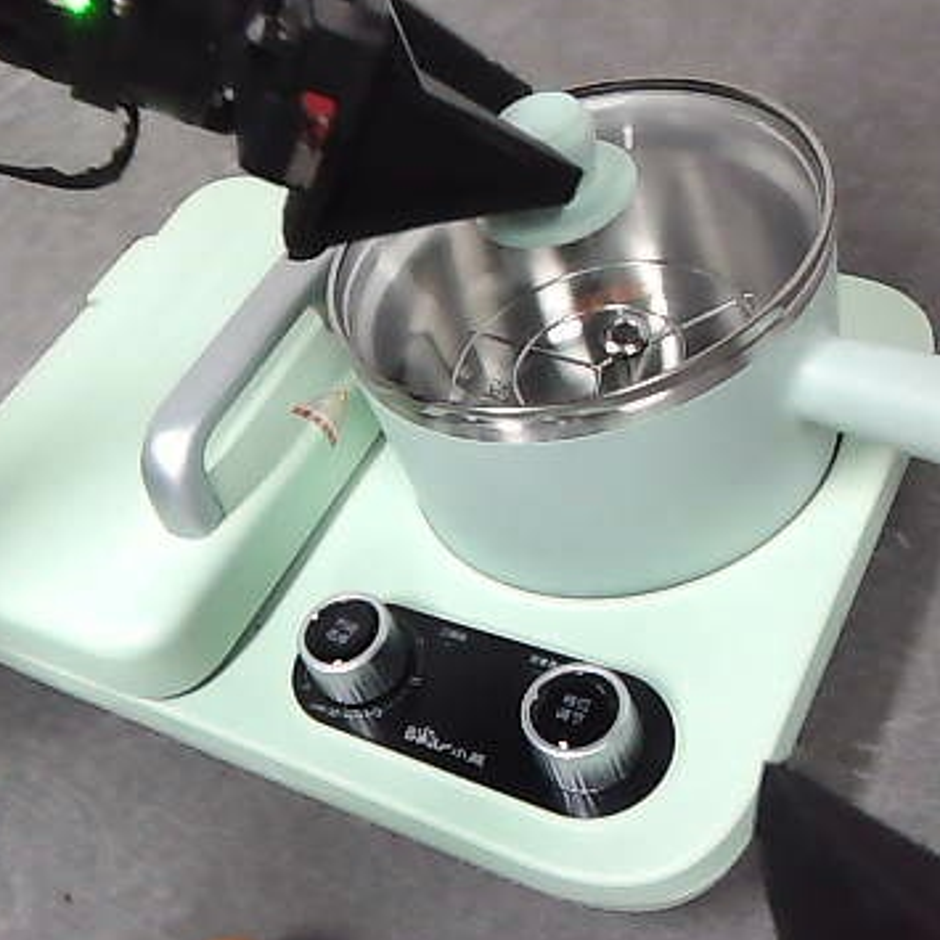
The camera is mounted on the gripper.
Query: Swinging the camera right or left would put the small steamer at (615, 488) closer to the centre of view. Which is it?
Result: right
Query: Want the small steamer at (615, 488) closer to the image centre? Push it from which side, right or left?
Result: right
